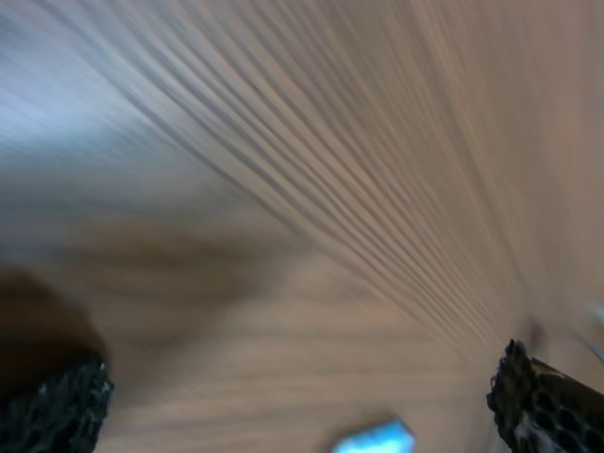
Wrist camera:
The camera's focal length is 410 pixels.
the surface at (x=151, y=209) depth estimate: 3.9 in
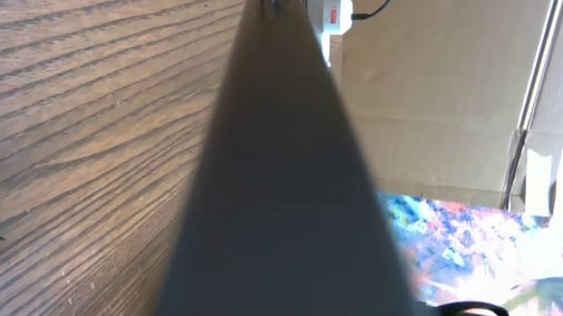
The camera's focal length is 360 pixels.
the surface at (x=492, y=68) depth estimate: 32.0 in
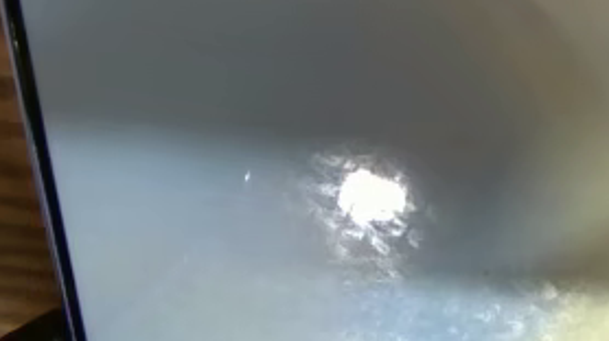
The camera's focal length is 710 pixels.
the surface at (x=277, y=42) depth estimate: 2.9 in
